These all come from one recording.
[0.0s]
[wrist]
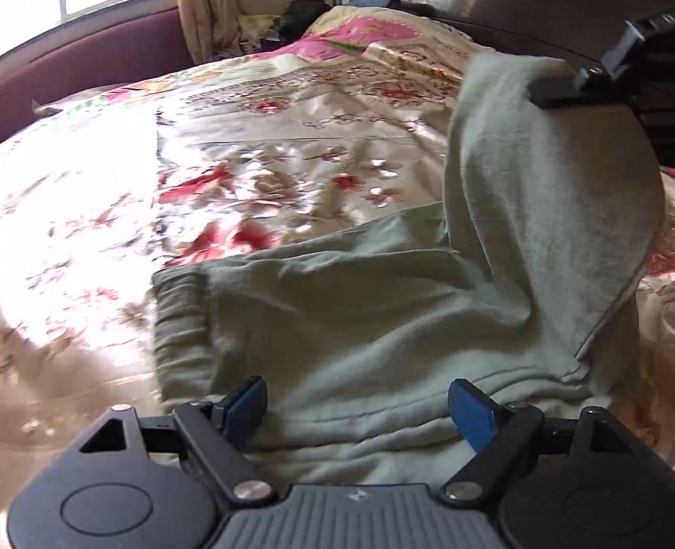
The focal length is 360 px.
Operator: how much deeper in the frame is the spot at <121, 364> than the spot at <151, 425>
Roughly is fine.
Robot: 12 cm
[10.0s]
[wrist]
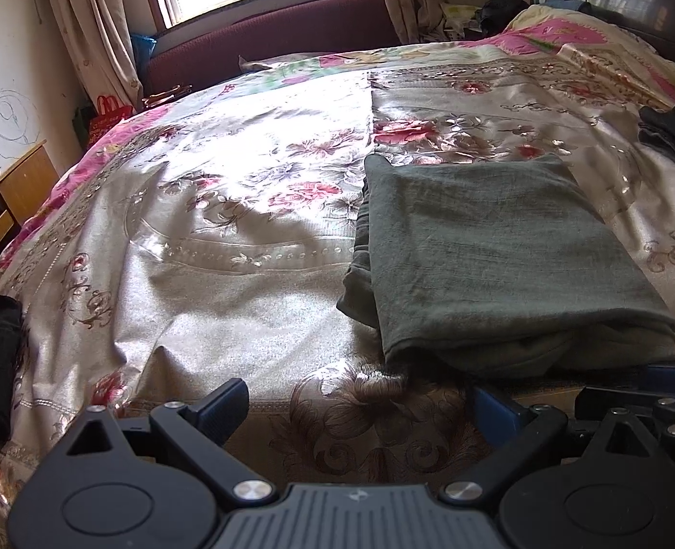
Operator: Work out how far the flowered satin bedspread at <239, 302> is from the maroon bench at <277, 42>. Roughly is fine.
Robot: 216 cm
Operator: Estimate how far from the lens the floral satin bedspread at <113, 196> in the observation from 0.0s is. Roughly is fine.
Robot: 38 cm
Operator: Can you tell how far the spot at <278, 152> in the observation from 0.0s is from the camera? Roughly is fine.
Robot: 45 cm
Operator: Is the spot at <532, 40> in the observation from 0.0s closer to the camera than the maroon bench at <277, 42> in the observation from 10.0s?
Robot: yes
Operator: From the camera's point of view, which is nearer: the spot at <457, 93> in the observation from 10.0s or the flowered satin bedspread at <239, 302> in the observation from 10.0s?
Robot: the flowered satin bedspread at <239, 302> in the observation from 10.0s
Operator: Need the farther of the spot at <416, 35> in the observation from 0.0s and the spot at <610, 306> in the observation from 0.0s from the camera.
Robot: the spot at <416, 35> in the observation from 0.0s
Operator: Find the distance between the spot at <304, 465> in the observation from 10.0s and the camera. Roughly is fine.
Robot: 16 cm
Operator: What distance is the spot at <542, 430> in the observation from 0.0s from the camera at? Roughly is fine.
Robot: 8 cm
